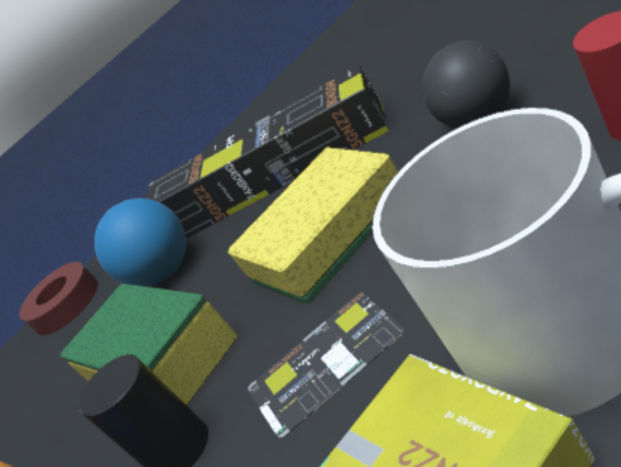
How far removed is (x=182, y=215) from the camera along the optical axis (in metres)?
0.61

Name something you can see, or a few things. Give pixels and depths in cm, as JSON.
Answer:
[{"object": "ball", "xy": [140, 242], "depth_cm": 55.2}, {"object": "box", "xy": [272, 152], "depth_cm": 58.5}, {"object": "sponge", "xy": [155, 335], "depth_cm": 45.7}]

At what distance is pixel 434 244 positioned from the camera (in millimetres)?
348

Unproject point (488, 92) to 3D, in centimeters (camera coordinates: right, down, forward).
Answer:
(11.1, -8.8, 47.7)

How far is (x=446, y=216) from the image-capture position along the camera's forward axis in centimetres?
34.9

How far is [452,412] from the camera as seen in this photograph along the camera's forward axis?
308mm

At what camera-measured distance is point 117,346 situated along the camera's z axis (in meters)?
0.47

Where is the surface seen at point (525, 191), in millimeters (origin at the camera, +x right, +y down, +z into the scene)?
(98, -19, 346)

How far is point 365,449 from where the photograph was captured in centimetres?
31.8

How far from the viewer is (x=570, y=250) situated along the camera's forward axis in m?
0.27

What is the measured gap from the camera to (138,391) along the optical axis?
0.39 metres
